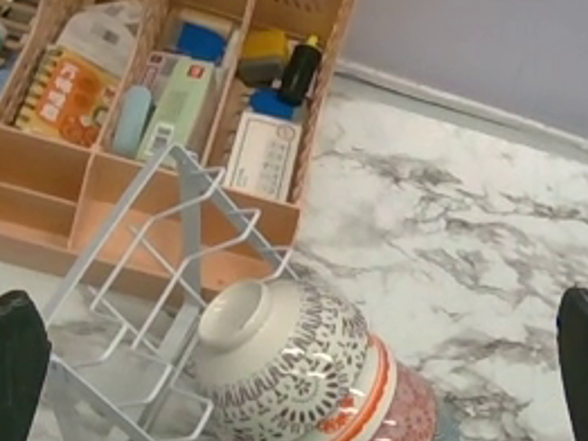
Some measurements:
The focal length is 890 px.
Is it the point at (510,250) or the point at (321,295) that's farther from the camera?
Probably the point at (510,250).
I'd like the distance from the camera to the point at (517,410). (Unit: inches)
Close to 28.5 inches.
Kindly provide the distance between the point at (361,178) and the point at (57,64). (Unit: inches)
I'd say 11.3 inches.
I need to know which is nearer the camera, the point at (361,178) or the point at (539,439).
The point at (539,439) is in front.
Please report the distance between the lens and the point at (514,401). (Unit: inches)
I'd say 28.7 inches.
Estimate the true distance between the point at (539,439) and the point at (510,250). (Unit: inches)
Roughly 7.1 inches in a straight line.
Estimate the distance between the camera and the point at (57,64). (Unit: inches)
Roughly 29.8 inches.
